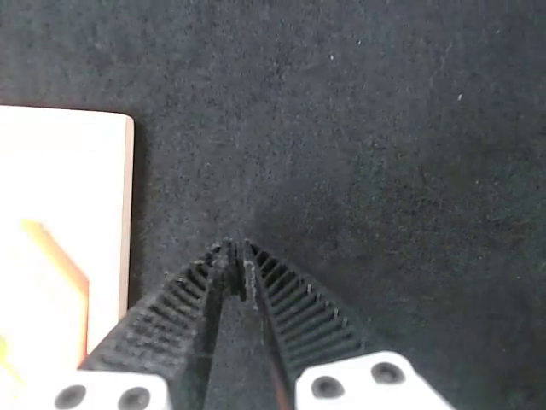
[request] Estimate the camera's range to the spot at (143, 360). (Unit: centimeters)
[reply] Approx. 8.3 cm
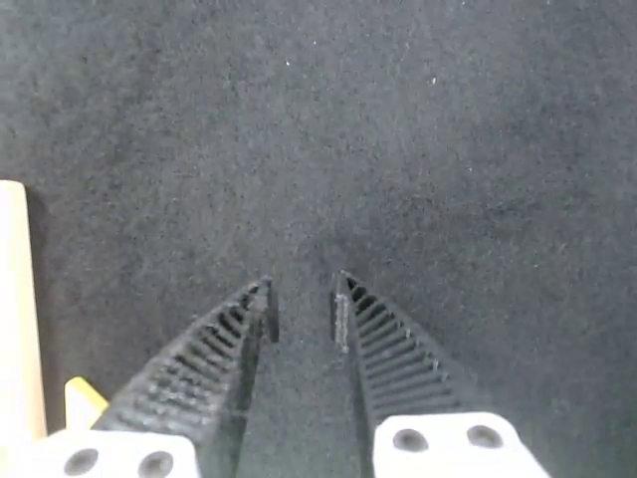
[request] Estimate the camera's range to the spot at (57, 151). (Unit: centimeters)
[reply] Approx. 15.1 cm
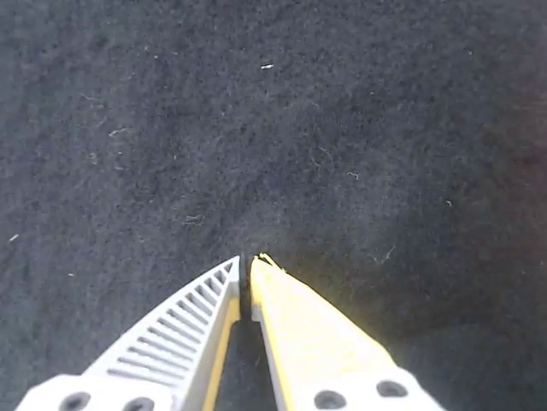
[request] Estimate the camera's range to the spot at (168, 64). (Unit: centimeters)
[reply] Approx. 15.1 cm
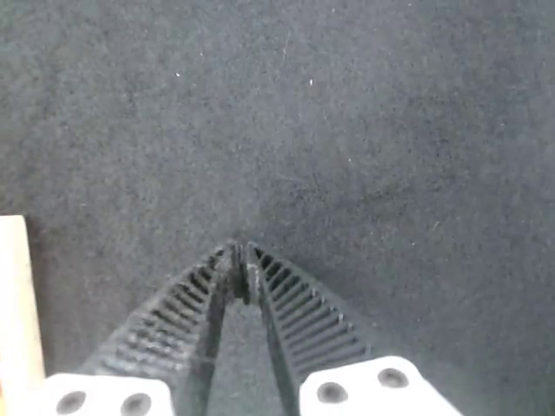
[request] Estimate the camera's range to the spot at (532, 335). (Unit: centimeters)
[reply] Approx. 14.6 cm
